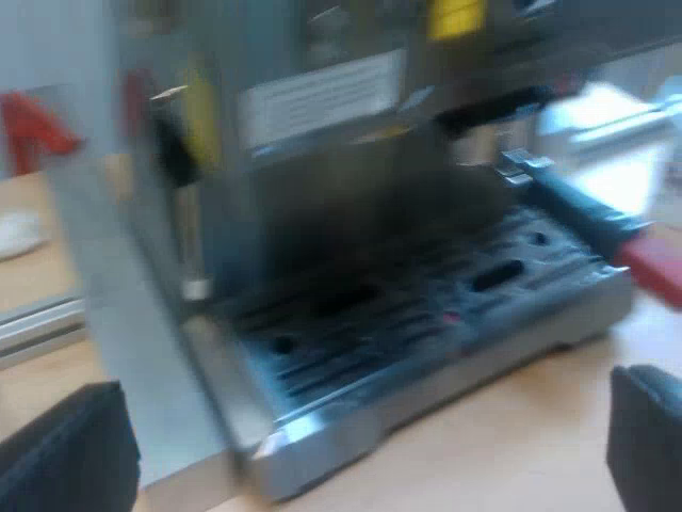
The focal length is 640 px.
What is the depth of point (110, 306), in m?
0.459
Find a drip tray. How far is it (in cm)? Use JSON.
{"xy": [339, 357], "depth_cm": 41.5}
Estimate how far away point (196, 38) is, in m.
0.254
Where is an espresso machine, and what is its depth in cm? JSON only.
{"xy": [356, 261], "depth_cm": 48.5}
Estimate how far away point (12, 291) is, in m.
0.548
